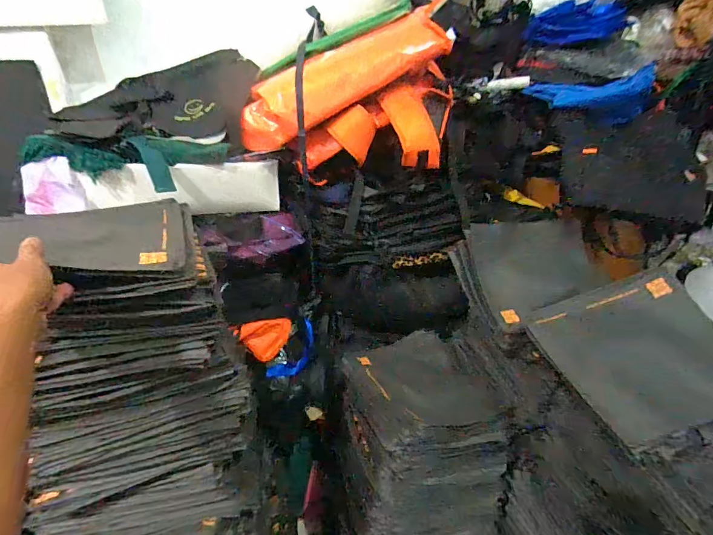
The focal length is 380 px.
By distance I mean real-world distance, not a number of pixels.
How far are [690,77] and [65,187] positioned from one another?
5.646ft

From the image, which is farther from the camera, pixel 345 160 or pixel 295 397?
pixel 295 397

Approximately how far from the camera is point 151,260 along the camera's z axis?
0.49 metres

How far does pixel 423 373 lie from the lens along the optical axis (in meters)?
1.03

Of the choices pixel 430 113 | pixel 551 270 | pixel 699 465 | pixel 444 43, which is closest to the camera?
pixel 699 465

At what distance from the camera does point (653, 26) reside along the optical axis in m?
1.20

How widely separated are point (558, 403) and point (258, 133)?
2.721ft

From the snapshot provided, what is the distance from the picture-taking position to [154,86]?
2.888 ft

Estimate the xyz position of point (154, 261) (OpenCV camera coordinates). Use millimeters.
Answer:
(-258, -8, 492)

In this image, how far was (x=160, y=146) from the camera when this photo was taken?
732 millimetres

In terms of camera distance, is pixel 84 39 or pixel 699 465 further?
pixel 84 39

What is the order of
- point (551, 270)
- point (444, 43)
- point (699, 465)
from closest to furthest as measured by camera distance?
point (699, 465)
point (444, 43)
point (551, 270)

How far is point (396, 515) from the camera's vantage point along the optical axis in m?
1.04

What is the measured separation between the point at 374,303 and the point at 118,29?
1034mm

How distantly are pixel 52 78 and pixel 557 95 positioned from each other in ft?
4.31

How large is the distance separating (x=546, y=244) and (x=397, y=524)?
0.85 metres

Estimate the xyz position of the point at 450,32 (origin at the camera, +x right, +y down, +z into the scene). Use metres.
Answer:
(0.205, -0.513, 0.840)

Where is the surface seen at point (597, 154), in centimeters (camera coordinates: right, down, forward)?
(56.6, -26.6, 90.6)

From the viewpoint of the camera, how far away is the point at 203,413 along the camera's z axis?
1.870 feet

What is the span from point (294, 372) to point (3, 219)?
684 millimetres

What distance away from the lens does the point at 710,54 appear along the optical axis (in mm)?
1155

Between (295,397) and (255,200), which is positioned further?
(295,397)

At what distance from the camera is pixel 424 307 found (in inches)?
40.12
